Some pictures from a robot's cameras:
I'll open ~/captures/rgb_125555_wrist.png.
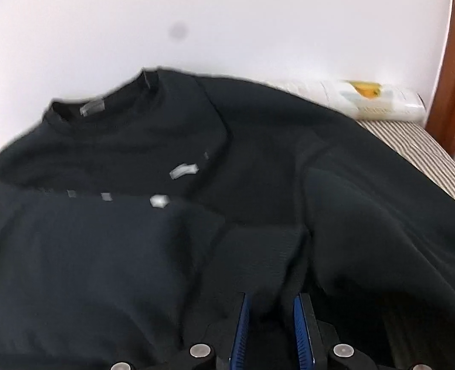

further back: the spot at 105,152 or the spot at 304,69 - the spot at 304,69
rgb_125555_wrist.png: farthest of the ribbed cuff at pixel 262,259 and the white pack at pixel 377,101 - the white pack
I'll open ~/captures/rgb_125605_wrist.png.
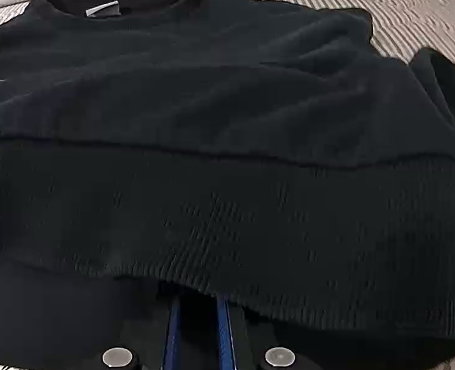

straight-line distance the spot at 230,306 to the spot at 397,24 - 14.3 in
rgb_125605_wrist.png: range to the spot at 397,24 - 13.5 in
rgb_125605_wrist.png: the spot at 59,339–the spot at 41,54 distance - 9.6 in
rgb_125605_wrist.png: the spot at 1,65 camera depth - 10.8 in
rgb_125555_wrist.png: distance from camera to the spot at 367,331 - 4.5 in
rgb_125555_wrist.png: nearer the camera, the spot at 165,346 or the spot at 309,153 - the spot at 165,346
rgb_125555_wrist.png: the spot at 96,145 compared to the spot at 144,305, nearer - the spot at 144,305
